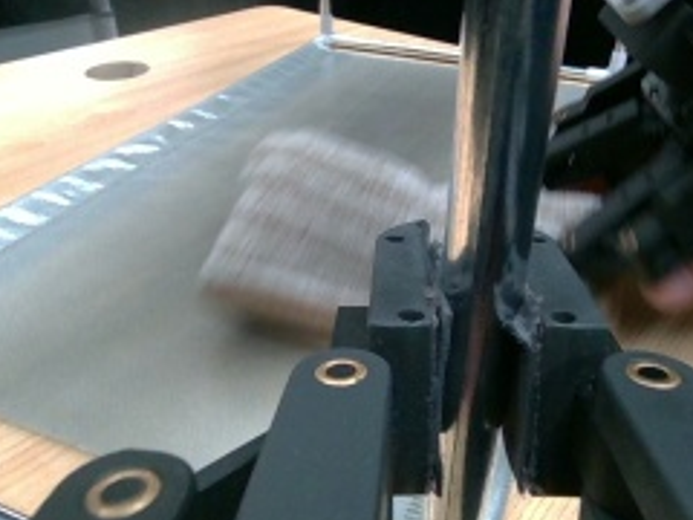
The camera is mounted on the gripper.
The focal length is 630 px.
Input: Depth of the towel seen at (313, 232) from the viewer? In metres, please.
Output: about 0.236 m
Input: Is the point at (151, 143) in front of the point at (492, 299), as seen from the camera? (yes/no)
Output: no
Input: Give me the depth of the point at (229, 111). In metres, please.
Output: about 0.446 m
Input: Between the point at (428, 137) and the point at (480, 333), what's closest to the camera?
Output: the point at (480, 333)
Input: What depth does the camera see the point at (521, 434) at? In metres, please.
Output: about 0.082 m
Input: How far away does the point at (200, 362) sit from the point where this was shot? In metres, please.
Output: about 0.238 m
